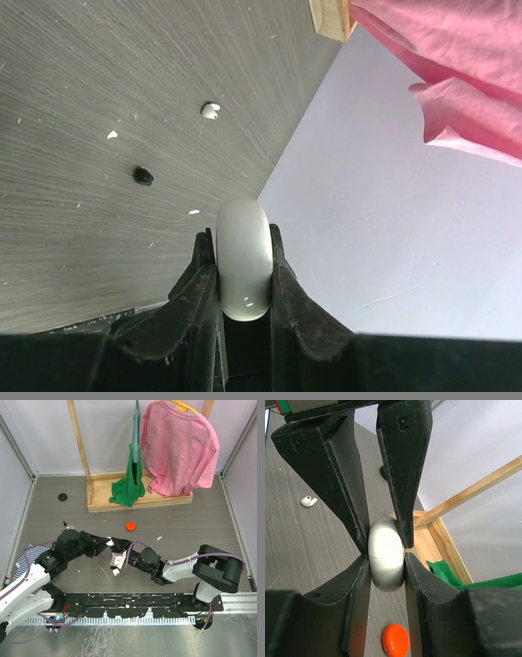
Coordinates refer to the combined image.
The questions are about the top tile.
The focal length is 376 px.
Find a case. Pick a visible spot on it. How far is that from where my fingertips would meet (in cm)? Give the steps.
Where the fingertips would meet: at (240, 273), depth: about 14.9 cm
Case: at (244, 257), depth: about 13.1 cm
Forward = object depth - fingertip depth = 13.1 - 14.9 = -1.8 cm
Right of the fingertips: about 0.2 cm
Down from the fingertips: about -0.8 cm
Total distance = sqrt(forward^2 + right^2 + down^2) = sqrt((-1.8)^2 + 0.2^2 + (-0.8)^2) = 2.0 cm
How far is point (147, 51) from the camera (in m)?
0.281
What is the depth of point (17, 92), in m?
0.207
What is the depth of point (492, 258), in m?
0.723
